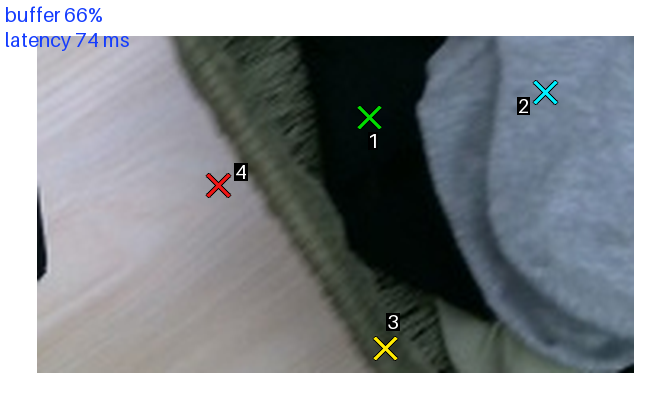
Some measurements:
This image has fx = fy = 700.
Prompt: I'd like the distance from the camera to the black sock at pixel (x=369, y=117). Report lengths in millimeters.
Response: Around 236 mm

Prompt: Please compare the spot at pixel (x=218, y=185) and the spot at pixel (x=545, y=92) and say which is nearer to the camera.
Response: The spot at pixel (x=545, y=92)

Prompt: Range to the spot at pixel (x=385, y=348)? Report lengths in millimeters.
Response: Around 143 mm

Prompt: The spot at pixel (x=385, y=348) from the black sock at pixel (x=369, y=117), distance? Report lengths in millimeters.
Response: Around 110 mm

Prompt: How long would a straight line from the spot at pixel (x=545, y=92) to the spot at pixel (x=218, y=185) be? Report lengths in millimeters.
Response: Around 127 mm

